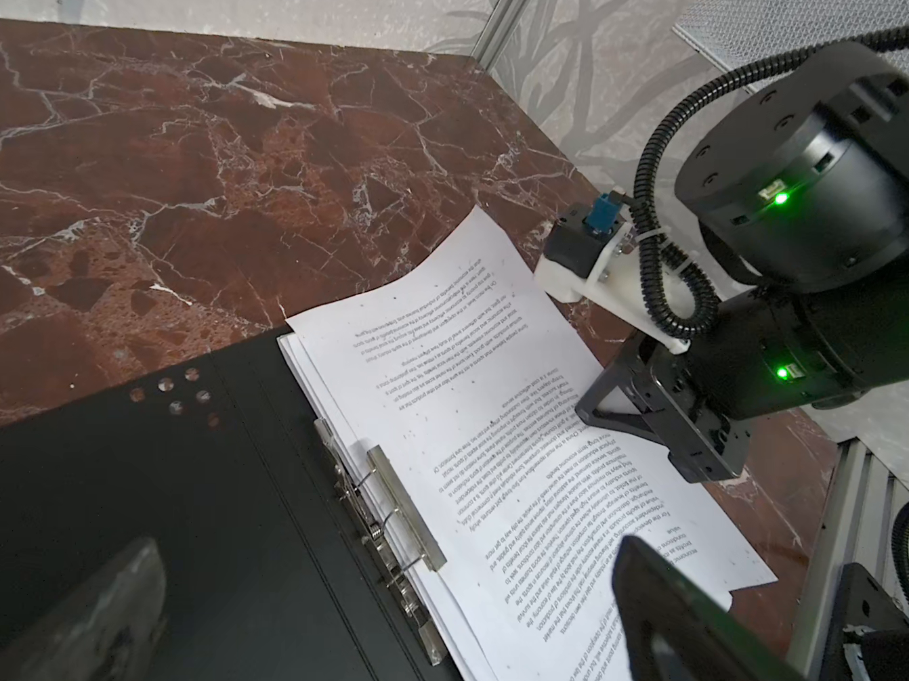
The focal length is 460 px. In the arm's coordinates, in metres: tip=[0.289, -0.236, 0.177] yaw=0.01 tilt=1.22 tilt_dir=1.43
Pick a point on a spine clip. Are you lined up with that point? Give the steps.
Spine clip: at (393, 510)
Spot straight below the gripper: (245, 657)
Error right in the picture ≈ 0.067 m
Error up in the picture ≈ 0.063 m
Picture right, in the arm's axes = (cos(yaw), sin(yaw)) = (cos(0.01), sin(0.01)) = (1.000, 0.010)
Picture up, in the arm's axes = (-sin(yaw), cos(yaw)) = (-0.010, 1.000)
Move = error right × picture right + error up × picture up = 0.067 × (1.000, 0.010) + 0.063 × (-0.010, 1.000) = (0.066, 0.064) m
Goal = tip + move = (0.289, -0.236) + (0.066, 0.064) = (0.355, -0.172) m
Length of the move = √(0.066² + 0.064²) = 0.092 m
Lined up (within 0.02 m)? 0.092 ≥ 0.02, so no
